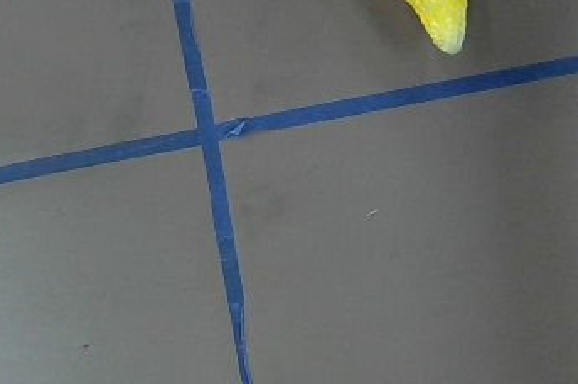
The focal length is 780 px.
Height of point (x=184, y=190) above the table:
0.0 inches
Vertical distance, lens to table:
17.9 inches
